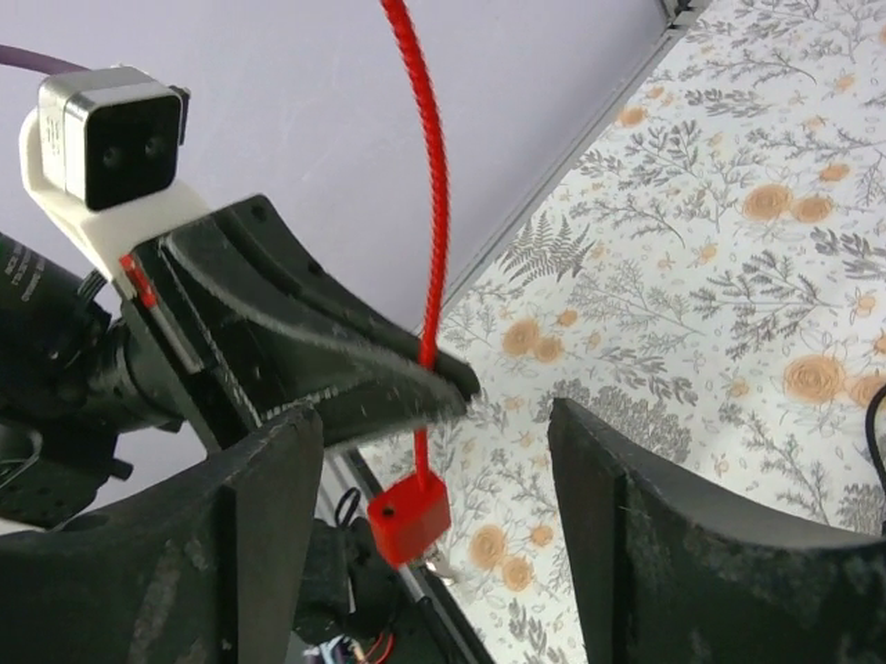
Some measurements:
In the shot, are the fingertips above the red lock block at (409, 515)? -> yes
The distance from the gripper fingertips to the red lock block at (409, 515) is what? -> roughly 11 cm
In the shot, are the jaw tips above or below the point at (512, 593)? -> above
